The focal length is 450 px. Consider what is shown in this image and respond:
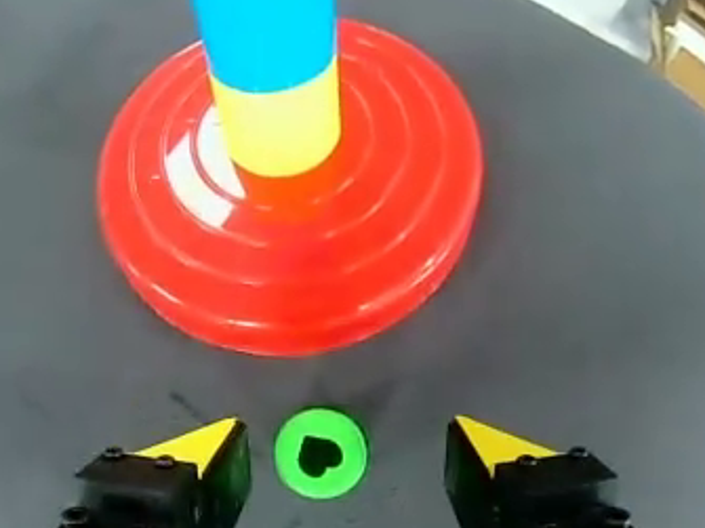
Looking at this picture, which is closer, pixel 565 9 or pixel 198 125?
pixel 198 125

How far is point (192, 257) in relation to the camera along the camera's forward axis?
0.515 ft

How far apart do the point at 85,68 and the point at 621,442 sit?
35.4 cm

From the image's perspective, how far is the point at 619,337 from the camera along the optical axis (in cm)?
17.0

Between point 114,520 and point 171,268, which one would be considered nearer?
point 114,520

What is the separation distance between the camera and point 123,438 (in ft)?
0.50

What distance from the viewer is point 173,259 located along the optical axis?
0.517ft

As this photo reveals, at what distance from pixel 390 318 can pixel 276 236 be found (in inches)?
2.03

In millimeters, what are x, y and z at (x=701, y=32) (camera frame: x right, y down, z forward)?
(945, -635, 805)

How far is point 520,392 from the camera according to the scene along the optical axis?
162 mm

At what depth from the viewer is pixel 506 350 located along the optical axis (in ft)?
0.55

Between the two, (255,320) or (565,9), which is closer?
(255,320)

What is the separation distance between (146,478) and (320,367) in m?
0.10

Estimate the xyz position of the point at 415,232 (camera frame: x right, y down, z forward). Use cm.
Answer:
(2.3, -1.2, 16.2)

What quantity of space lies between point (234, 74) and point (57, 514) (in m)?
0.19

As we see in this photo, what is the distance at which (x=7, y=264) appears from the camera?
0.18 meters

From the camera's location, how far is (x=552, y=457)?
83 millimetres

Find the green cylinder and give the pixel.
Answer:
(320, 453)
